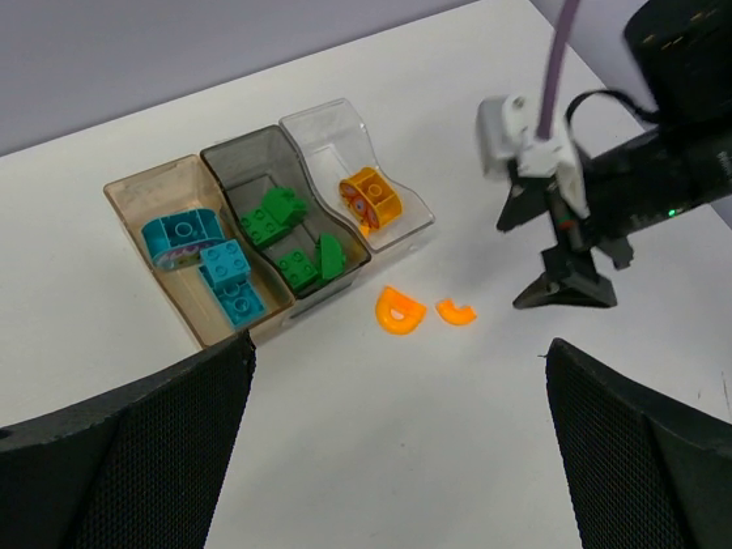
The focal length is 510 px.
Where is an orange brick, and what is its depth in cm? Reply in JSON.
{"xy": [369, 198], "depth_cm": 51.5}
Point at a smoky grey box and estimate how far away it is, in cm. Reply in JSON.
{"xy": [250, 152], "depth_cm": 48.7}
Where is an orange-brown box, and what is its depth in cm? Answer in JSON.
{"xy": [132, 209], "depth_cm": 43.9}
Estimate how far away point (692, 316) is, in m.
0.658
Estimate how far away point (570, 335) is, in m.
0.580
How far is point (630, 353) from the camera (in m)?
0.599
